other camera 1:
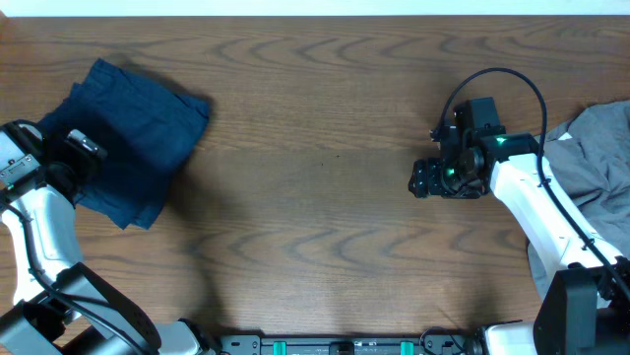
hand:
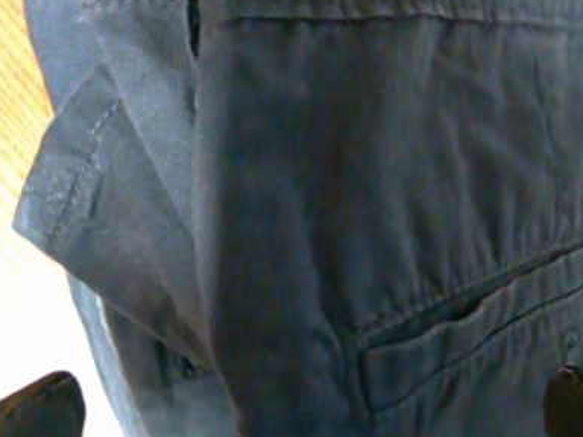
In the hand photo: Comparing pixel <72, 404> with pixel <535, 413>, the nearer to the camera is pixel <72, 404>.
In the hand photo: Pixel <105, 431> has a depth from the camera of 197 mm.
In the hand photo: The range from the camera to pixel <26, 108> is 204 mm.
